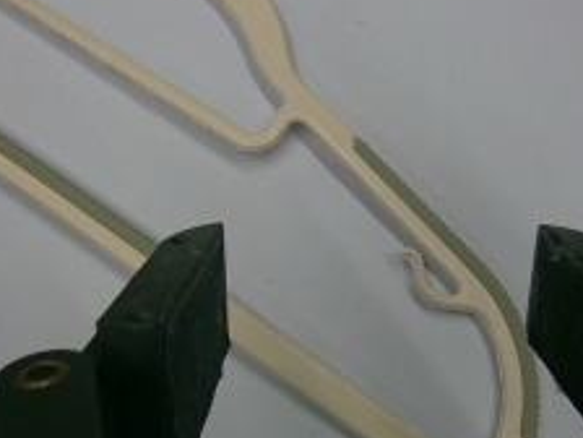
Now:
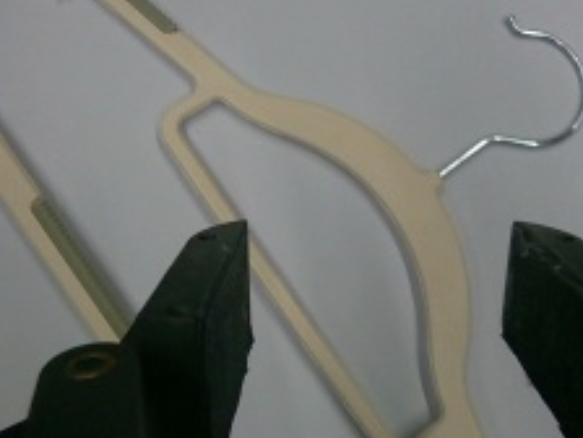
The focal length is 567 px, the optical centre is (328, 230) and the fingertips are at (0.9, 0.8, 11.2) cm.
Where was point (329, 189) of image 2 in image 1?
out of view
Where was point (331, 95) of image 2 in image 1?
out of view
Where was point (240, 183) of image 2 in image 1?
[63, 1]
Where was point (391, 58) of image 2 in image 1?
out of view
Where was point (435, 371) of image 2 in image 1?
[266, 68]
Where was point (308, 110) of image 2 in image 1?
out of view
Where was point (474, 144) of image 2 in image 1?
out of view
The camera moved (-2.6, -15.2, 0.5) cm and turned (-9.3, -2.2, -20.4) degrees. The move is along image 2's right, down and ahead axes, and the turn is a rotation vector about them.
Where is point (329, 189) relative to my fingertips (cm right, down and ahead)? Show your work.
Same point in image 1: out of view, so can't triangulate
Depth by eye ≈ 21.3 cm
Right of the camera = (x − centre x) × depth / focal length = (329 − 328) × 21.3 / 567 = 0.0 cm
Down from the camera = (y − centre y) × depth / focal length = (189 − 230) × 21.3 / 567 = -1.5 cm
From the fingertips = (right, down, depth) − fingertips = (0.0, -1.5, 21.3) − (0.9, 0.8, 11.2) = (-0.9, -2.3, 10.1) cm
Between the fingers? no
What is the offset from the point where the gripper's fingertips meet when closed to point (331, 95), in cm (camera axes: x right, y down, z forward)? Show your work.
Same point in image 1: out of view, so can't triangulate
Depth by eye ≈ 21.6 cm
Right of the camera = (x − centre x) × depth / focal length = (331 − 328) × 21.6 / 567 = 0.1 cm
Down from the camera = (y − centre y) × depth / focal length = (95 − 230) × 21.6 / 567 = -5.1 cm
From the fingertips = (right, down, depth) − fingertips = (0.1, -5.1, 21.6) − (0.9, 0.8, 11.2) = (-0.8, -5.9, 10.4) cm
Between the fingers? no
